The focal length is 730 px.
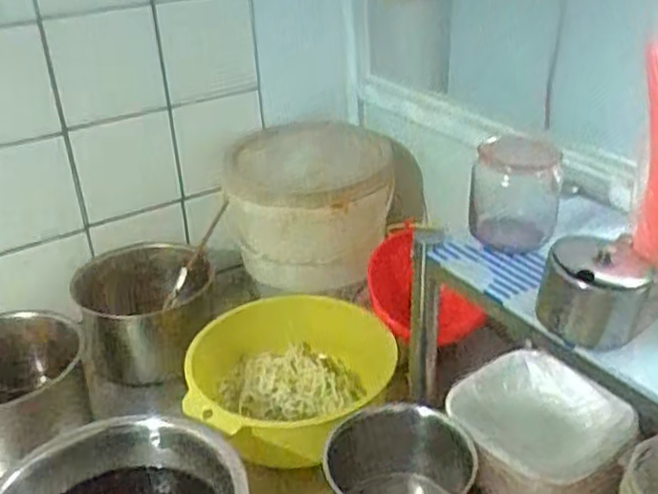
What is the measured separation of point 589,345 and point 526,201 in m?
0.21

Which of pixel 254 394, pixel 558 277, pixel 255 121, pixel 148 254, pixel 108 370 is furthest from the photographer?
pixel 255 121

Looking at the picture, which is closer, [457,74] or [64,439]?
[64,439]

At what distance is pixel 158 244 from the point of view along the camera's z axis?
4.000ft

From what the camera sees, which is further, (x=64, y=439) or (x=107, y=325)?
(x=107, y=325)

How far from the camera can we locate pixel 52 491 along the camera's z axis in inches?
31.41

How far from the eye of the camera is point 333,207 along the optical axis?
1.05m

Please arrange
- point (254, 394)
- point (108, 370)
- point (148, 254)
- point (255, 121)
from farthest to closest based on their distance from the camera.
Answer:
1. point (255, 121)
2. point (148, 254)
3. point (108, 370)
4. point (254, 394)

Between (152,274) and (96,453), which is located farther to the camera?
(152,274)

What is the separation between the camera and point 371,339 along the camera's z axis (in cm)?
103.6

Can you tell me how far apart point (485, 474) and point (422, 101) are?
79.2cm

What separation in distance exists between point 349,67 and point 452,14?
0.20 metres

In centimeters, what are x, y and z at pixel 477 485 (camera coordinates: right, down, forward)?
(15.5, 24.8, 75.4)

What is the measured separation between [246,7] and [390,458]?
606 millimetres

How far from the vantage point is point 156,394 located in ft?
3.57

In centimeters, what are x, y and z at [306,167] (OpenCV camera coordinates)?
(-3.3, -11.7, 107.2)

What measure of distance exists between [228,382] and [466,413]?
0.33m

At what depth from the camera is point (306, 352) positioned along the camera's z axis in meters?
1.06

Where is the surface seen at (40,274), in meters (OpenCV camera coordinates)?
(-0.483, 0.046, 1.235)

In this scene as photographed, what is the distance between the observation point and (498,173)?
72.8 cm

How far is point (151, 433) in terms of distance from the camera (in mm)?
825

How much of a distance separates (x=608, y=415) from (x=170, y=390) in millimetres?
621

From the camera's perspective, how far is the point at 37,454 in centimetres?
78.1
